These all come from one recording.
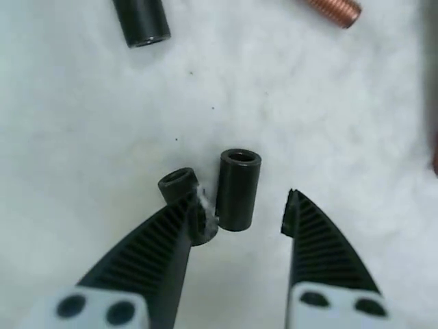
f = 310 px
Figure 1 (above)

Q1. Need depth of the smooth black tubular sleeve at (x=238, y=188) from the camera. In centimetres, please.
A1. approx. 15.1 cm

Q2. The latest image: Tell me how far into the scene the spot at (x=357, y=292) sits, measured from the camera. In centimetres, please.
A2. approx. 7.9 cm

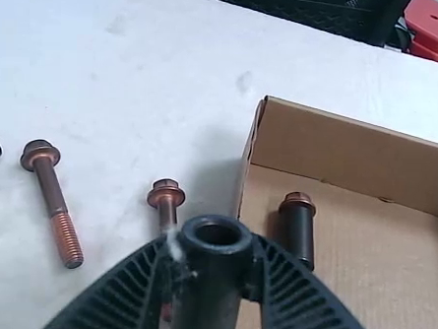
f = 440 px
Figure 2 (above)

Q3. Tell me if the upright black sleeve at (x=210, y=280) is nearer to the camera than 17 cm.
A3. yes

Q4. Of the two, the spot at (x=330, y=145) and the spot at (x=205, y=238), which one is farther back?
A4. the spot at (x=330, y=145)

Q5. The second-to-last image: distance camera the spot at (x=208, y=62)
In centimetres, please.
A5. approx. 15.3 cm

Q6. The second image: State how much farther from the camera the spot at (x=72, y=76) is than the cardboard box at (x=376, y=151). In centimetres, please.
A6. approx. 5.0 cm

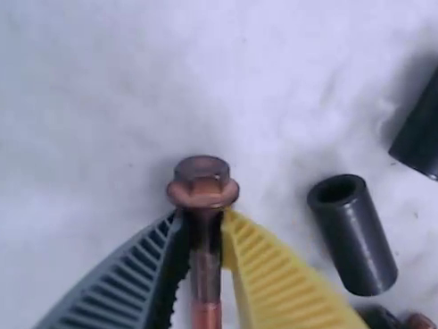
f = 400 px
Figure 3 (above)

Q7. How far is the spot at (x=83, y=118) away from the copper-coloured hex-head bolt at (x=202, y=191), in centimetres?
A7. approx. 4.2 cm

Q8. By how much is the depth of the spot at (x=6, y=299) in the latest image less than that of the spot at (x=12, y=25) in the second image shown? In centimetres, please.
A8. 25.9 cm

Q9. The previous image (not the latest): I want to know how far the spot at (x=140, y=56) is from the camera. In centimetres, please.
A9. approx. 40.6 cm

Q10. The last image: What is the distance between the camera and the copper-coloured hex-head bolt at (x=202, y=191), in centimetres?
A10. approx. 10.8 cm

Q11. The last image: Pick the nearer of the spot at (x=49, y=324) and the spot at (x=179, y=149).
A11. the spot at (x=49, y=324)

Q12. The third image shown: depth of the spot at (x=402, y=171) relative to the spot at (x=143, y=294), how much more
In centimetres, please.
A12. approx. 3.6 cm

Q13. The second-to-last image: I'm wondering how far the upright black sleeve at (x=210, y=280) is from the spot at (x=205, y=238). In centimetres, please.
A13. approx. 1.5 cm

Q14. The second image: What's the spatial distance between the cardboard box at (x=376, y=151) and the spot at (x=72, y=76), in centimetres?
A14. approx. 24.5 cm

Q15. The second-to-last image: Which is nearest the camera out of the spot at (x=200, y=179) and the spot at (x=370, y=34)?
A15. the spot at (x=200, y=179)

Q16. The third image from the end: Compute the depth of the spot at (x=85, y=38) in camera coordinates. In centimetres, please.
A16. approx. 15.4 cm

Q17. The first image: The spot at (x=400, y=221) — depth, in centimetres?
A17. approx. 16.9 cm

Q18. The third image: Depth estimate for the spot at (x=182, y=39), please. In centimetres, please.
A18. approx. 11.3 cm

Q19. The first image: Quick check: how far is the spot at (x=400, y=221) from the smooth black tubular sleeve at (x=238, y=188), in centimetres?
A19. approx. 9.3 cm

